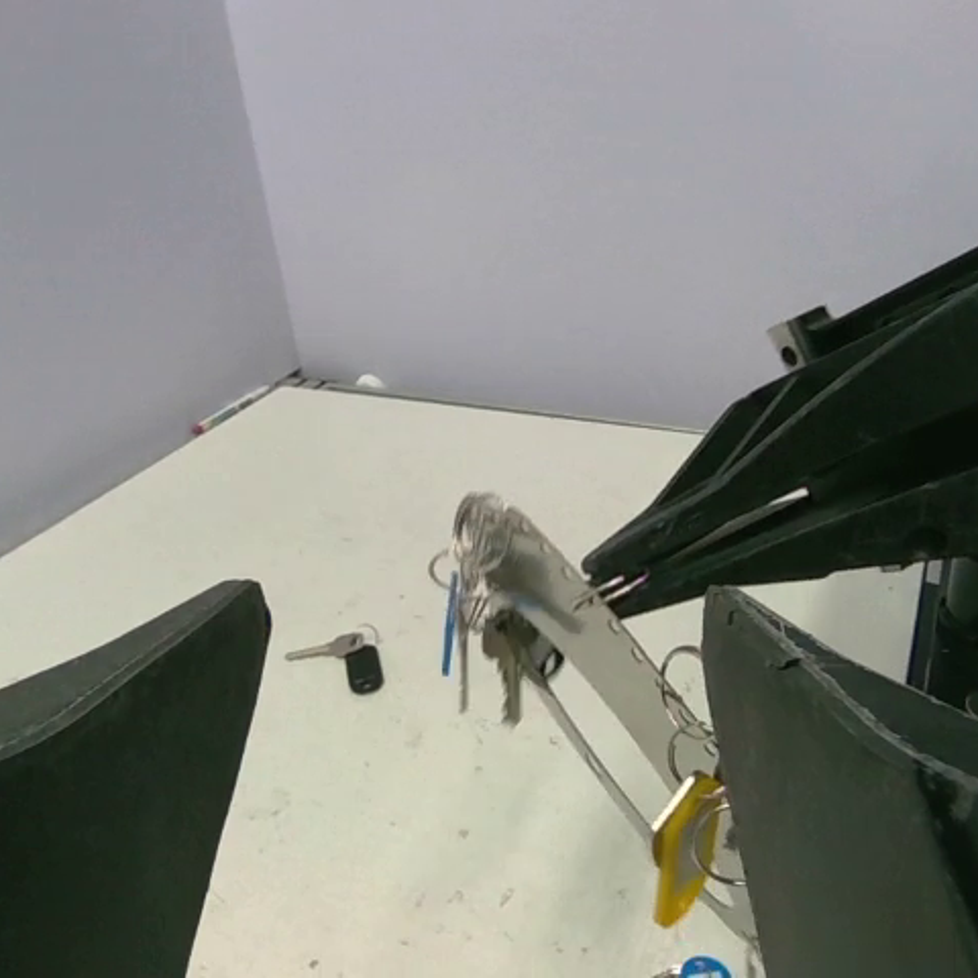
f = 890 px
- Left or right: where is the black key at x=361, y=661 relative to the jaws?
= left
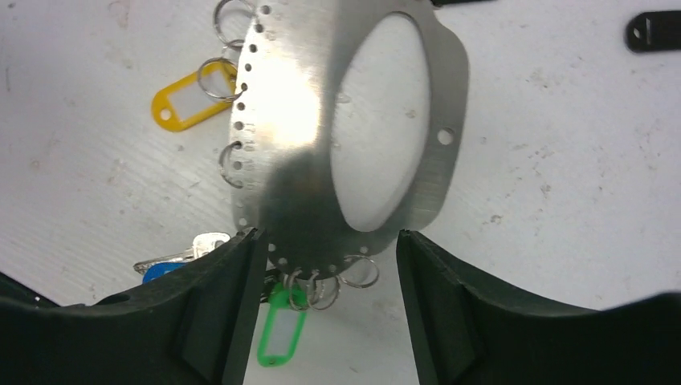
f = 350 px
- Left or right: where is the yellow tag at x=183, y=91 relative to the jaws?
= left
